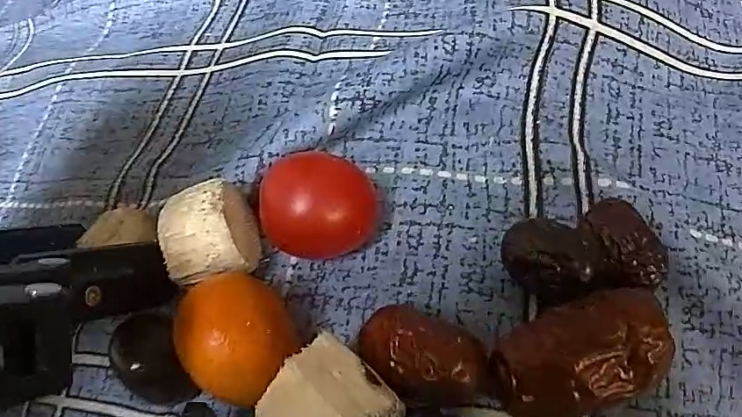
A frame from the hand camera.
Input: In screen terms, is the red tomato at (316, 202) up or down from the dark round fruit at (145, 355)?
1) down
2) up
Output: 2) up
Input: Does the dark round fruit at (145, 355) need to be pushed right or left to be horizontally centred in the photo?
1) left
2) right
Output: 2) right
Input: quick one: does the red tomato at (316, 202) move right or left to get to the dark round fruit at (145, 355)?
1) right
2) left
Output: 2) left
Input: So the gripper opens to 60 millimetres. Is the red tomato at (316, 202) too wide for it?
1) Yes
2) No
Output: 2) No
